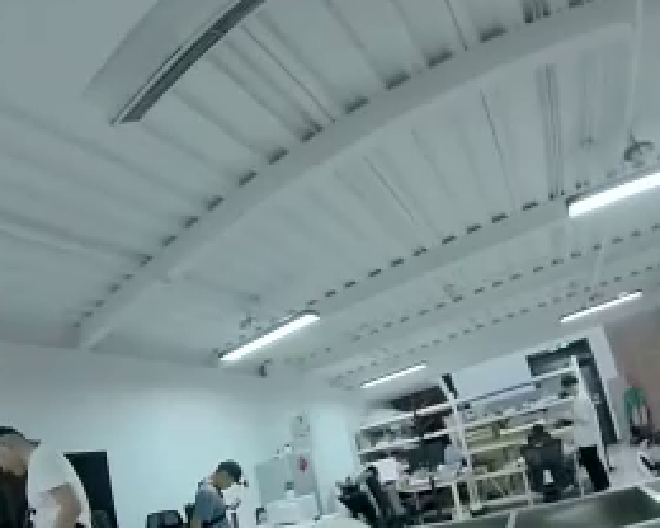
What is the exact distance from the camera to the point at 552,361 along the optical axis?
13.601ft

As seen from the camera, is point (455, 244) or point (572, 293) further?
point (572, 293)

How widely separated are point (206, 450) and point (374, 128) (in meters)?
3.427

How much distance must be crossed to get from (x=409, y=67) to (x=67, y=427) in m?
3.582

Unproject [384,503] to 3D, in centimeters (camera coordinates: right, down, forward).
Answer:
(67.9, 281.6, 388.3)

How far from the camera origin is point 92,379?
123.77 inches

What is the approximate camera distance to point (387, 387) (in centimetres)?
482.0

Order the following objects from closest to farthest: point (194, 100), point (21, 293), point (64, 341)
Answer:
point (194, 100) → point (21, 293) → point (64, 341)

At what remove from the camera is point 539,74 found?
6.529 feet

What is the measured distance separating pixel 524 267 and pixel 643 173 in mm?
2080

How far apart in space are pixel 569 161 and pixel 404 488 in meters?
3.911

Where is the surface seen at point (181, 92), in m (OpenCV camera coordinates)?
(-0.666, -0.822, 1.765)

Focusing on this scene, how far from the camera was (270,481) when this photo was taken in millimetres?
3703

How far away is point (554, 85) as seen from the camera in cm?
204.7

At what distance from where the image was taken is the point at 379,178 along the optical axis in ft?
8.523

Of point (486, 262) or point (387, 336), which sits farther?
point (387, 336)

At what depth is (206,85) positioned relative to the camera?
177.0 centimetres

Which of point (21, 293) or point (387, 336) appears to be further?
point (387, 336)

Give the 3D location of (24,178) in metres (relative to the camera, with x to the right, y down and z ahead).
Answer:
(-1.601, -0.567, 1.816)

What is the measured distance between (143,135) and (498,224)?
271.5 centimetres

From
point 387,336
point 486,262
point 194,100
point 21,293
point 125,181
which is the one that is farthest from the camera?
point 387,336

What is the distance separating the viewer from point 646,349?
360.2 cm

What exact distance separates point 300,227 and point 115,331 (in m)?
2.122
